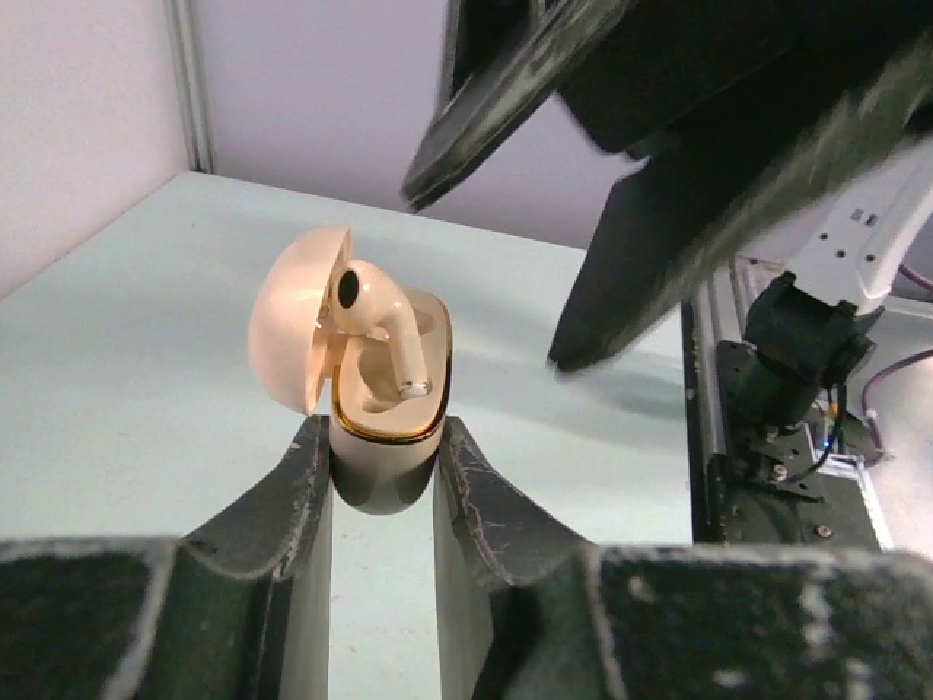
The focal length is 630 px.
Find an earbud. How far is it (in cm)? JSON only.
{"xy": [371, 305], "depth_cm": 12.5}
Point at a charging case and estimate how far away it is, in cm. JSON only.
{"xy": [384, 426], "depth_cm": 11.8}
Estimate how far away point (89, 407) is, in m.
0.55
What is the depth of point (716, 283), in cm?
77.2
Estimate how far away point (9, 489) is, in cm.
48.3
